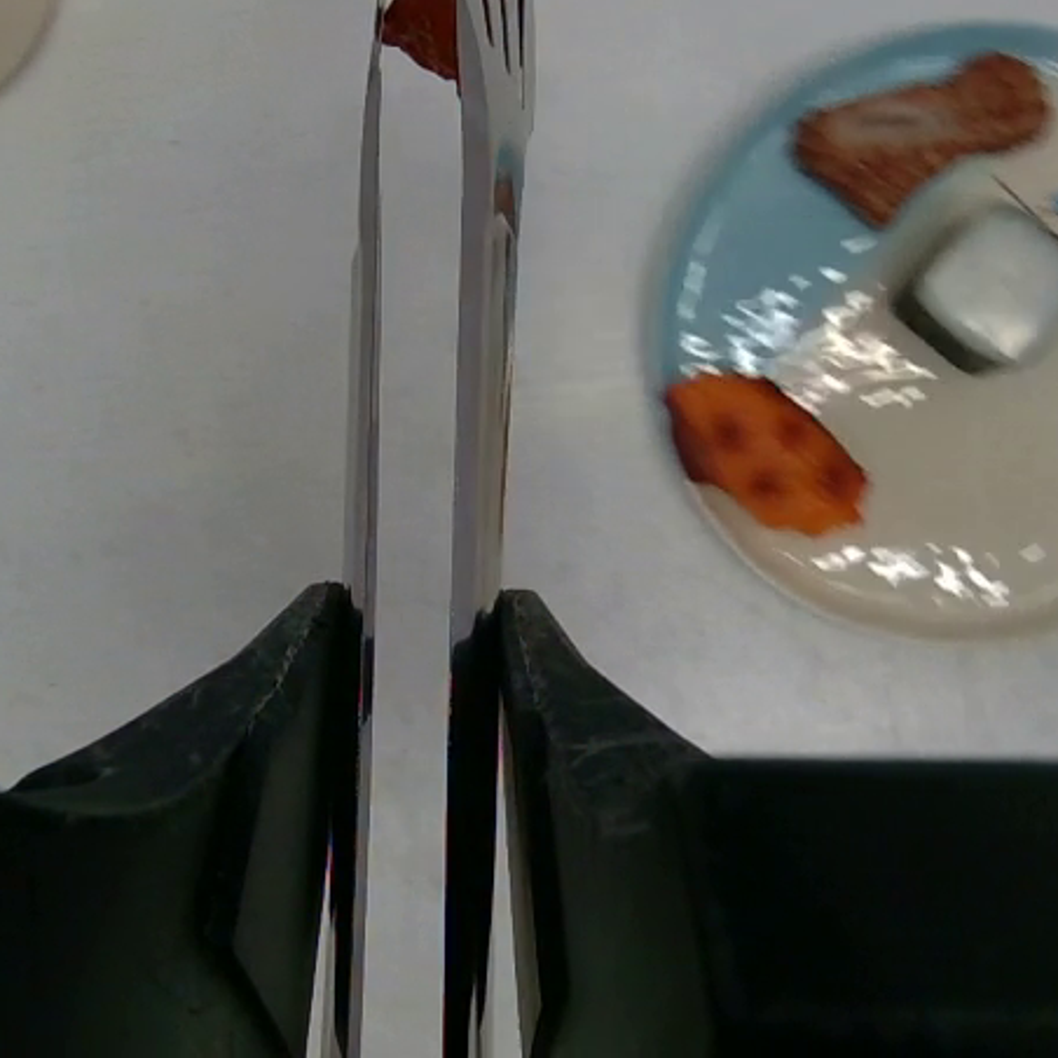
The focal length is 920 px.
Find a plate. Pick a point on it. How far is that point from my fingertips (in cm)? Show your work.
Where the fingertips would meet: pixel (424, 608), depth ~ 14.9 cm
Plate: pixel (1045, 485), depth ~ 31.2 cm
Forward = object depth - fingertip depth = 31.2 - 14.9 = 16.3 cm
Right of the fingertips ~ 20.7 cm
Down from the fingertips ~ -2.3 cm
Total distance = sqrt(forward**2 + right**2 + down**2) = sqrt(16.3**2 + 20.7**2 + (-2.3)**2) = 26.4 cm
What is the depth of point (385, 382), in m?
0.343
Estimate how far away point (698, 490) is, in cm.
31.9
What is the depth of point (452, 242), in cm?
33.7
